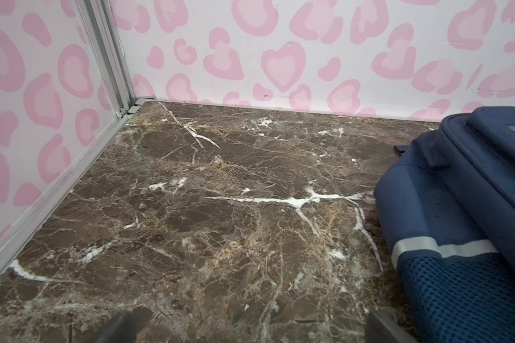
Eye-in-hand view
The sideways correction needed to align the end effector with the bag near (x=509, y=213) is 17.8 cm to the right.
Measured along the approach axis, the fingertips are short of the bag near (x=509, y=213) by 7.4 cm.
